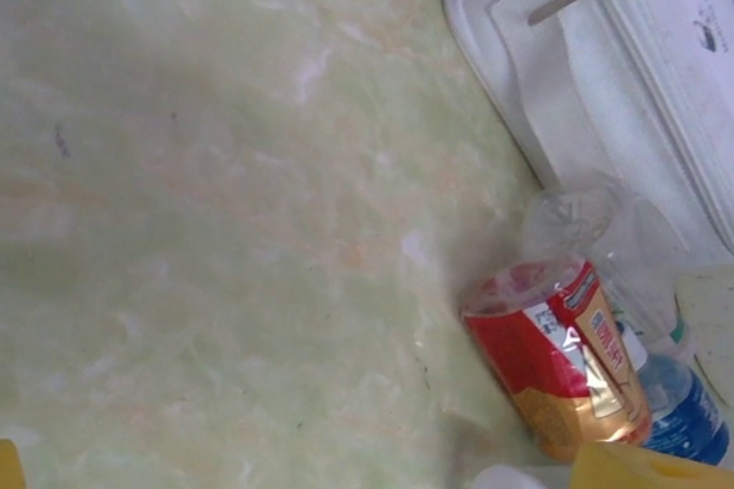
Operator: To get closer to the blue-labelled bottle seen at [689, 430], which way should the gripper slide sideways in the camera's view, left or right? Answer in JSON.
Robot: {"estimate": "right"}
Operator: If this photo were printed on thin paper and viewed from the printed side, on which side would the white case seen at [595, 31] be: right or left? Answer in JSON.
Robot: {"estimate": "right"}
